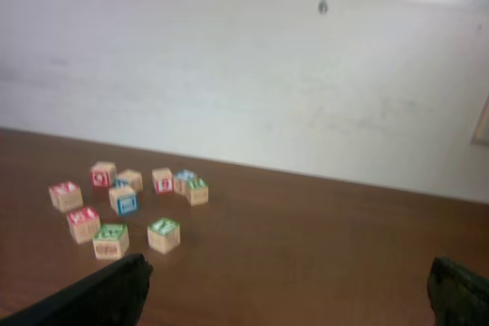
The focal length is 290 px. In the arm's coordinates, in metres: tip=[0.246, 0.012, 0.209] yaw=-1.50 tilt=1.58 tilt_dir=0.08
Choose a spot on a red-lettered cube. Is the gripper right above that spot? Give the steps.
Red-lettered cube: at (83, 218)
Going straight down, the gripper lands: below the image
Offset right in the image ≈ -0.253 m
Offset up in the image ≈ 0.249 m
Image right, in the arm's axes = (cos(yaw), sin(yaw)) = (cos(-1.50), sin(-1.50)) = (0.071, -0.997)
Image up, in the arm's axes = (-sin(yaw), cos(yaw)) = (0.997, 0.071)
Move = offset right * image right + offset up * image up = -0.253 * (0.071, -0.997) + 0.249 * (0.997, 0.071) = (0.230, 0.270) m
Target = tip + move = (0.246, 0.012) + (0.230, 0.270) = (0.476, 0.282) m
Distance to move = sqrt(0.230^2 + 0.270^2) = 0.355 m
Lined up (within 0.02 m)? 0.355 >= 0.02, so no
